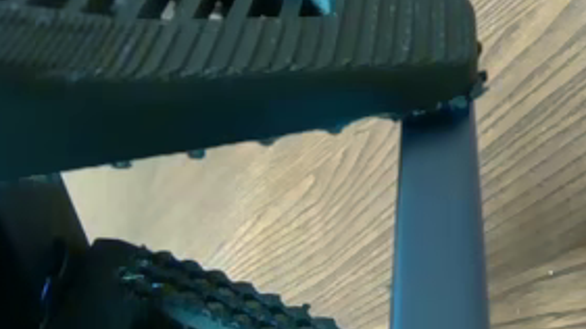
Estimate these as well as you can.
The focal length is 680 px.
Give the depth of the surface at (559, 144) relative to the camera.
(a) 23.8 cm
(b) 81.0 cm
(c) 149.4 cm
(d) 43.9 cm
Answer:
a
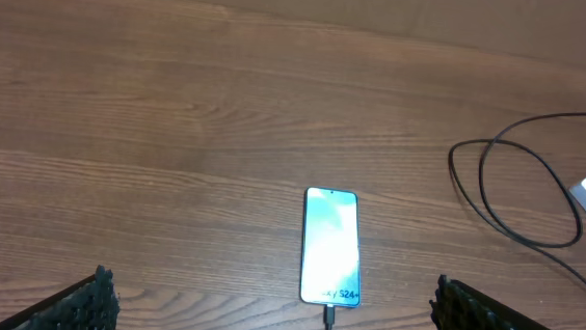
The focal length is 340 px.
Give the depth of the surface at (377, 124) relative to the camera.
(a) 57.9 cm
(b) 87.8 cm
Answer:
a
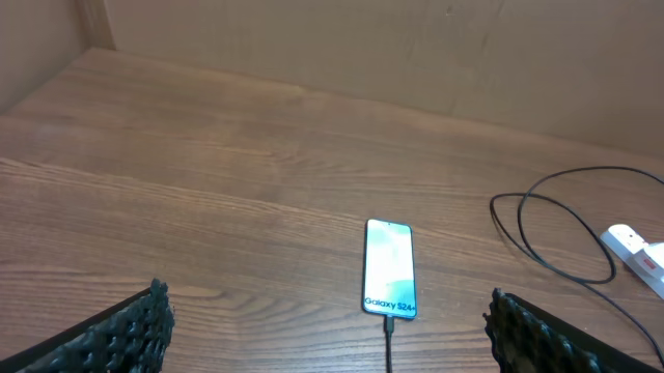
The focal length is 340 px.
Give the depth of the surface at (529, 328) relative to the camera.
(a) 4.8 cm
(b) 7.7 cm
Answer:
b
